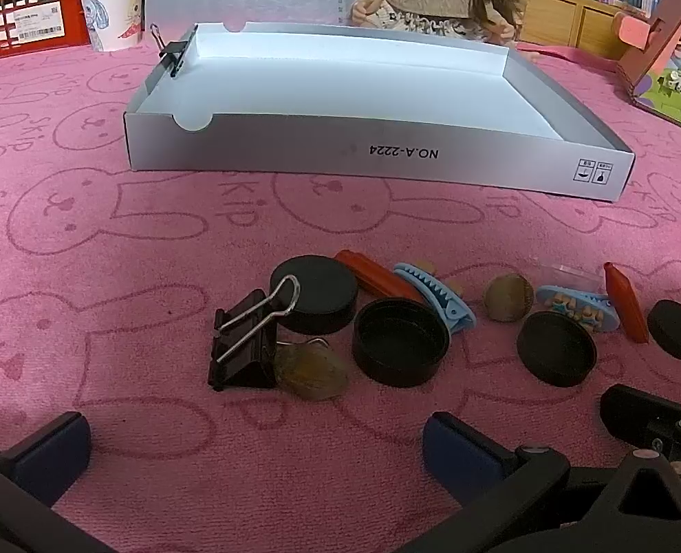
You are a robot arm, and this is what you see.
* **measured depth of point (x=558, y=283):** 23cm
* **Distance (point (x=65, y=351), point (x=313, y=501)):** 10cm
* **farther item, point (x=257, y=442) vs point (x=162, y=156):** point (x=162, y=156)
